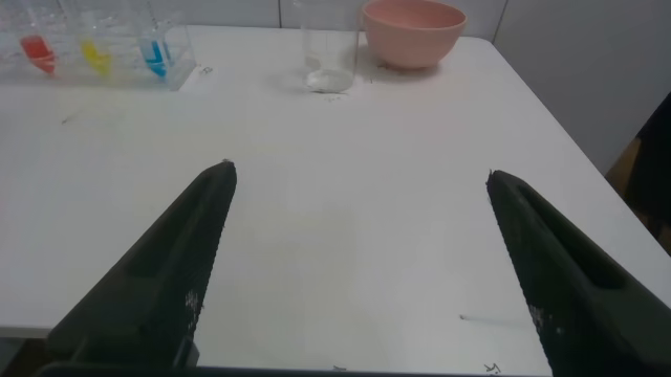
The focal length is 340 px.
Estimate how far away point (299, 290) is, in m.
0.242
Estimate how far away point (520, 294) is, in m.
0.245
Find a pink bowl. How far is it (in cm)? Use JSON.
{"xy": [415, 19], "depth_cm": 54.4}
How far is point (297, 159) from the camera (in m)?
0.348
